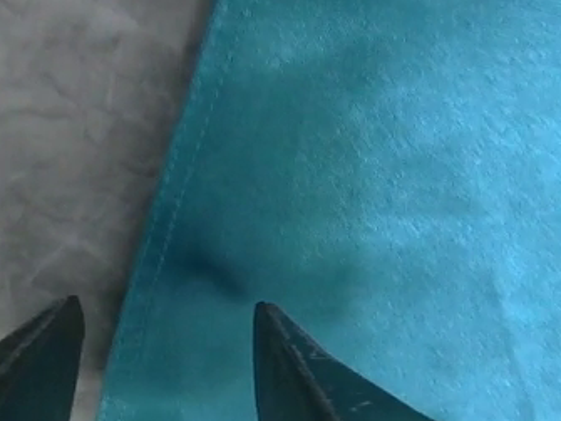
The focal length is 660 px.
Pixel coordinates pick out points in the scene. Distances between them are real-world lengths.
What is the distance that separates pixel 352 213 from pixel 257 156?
29 millimetres

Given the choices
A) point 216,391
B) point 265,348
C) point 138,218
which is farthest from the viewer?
point 216,391

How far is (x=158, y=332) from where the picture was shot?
0.16 meters

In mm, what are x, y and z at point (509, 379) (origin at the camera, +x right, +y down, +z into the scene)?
(66, 50, 200)

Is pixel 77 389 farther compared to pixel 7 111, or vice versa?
pixel 77 389

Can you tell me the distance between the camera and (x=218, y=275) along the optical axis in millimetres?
155

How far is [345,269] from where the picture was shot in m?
0.17

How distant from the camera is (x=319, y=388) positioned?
0.09m

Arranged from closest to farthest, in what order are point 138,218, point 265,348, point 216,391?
point 265,348
point 138,218
point 216,391

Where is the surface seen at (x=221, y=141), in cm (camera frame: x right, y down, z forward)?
(-1.3, -1.5, 14.1)

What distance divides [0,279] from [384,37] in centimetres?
9.8

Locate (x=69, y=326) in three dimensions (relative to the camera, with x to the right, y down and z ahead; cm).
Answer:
(-4.4, 2.4, 13.1)

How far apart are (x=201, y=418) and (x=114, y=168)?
0.07m

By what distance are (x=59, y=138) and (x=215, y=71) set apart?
35mm

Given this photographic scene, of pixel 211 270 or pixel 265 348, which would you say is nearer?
pixel 265 348

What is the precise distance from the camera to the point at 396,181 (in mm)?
158

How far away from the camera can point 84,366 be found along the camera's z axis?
0.508ft

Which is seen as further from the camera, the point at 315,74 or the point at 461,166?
the point at 461,166

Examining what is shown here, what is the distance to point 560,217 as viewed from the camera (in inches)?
6.99

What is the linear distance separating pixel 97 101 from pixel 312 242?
0.06 m

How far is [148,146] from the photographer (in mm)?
136

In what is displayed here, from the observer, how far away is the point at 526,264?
0.18m

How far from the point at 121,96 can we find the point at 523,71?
8.9cm
